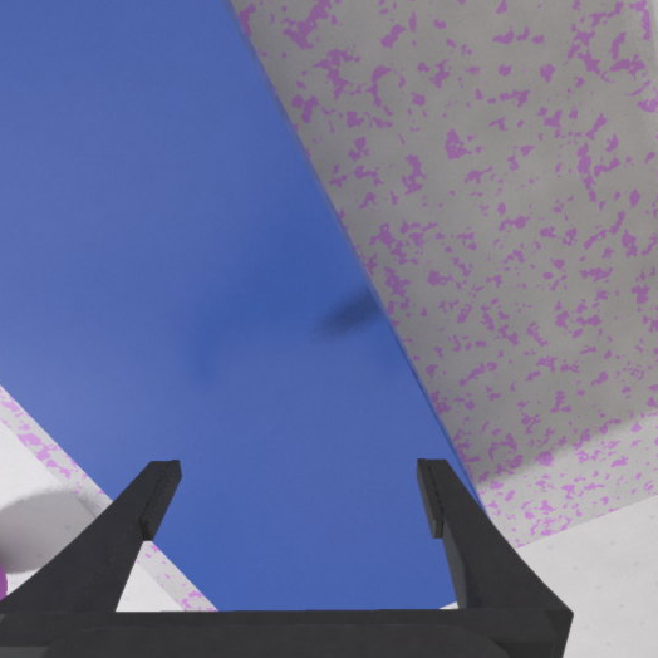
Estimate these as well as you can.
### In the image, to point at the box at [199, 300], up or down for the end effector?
Up.

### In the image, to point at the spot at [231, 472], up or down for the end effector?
Down.

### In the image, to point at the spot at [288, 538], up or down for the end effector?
Down.

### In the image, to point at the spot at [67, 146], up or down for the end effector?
Up.

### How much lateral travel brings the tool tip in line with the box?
1.2 inches to the left.

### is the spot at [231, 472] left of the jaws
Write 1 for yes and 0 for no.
1

